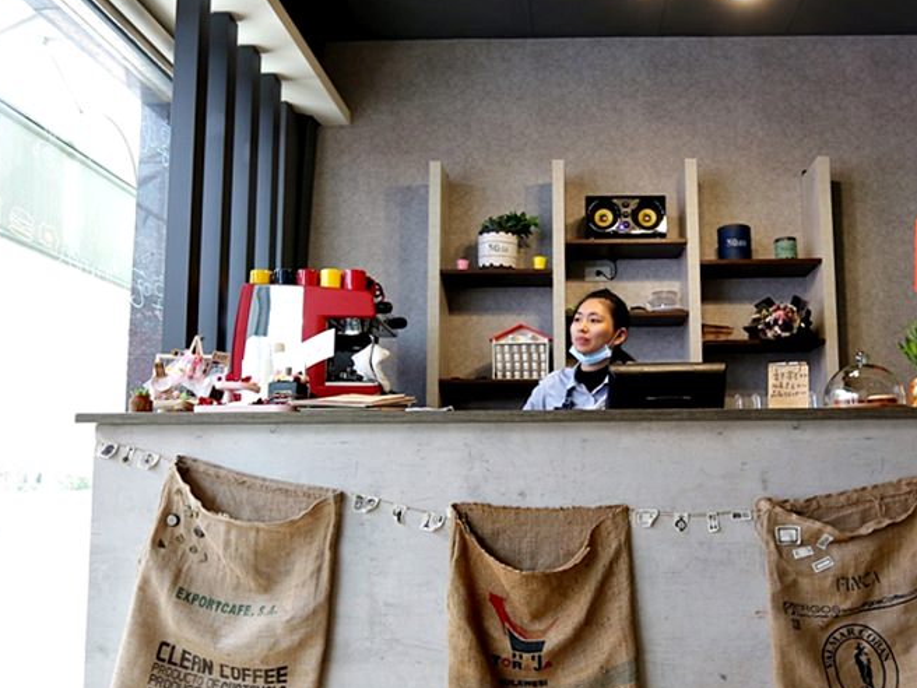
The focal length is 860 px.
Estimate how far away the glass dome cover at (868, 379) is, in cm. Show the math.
Edge pixels: (824, 391), (903, 391)
Physical size ~ 22.4 cm
Size in the image = 903 - 824 = 79 px
Depth = focal length * physical size / size in the image = 860 * 22.4 / 79 = 243.8 cm
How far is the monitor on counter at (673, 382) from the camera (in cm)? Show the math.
Edge pixels: (608, 386), (726, 386)
Physical size ~ 27.6 cm
Size in the image = 726 - 608 = 118 px
Depth = focal length * physical size / size in the image = 860 * 27.6 / 118 = 201.2 cm
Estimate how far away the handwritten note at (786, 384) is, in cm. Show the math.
Edge pixels: (788, 361), (788, 408)
Physical size ~ 12.4 cm
Size in the image = 408 - 361 = 47 px
Depth = focal length * physical size / size in the image = 860 * 12.4 / 47 = 226.9 cm
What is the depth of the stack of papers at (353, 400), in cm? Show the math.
Edge pixels: (293, 401), (415, 401)
Physical size ~ 29.5 cm
Size in the image = 415 - 293 = 122 px
Depth = focal length * physical size / size in the image = 860 * 29.5 / 122 = 208.0 cm
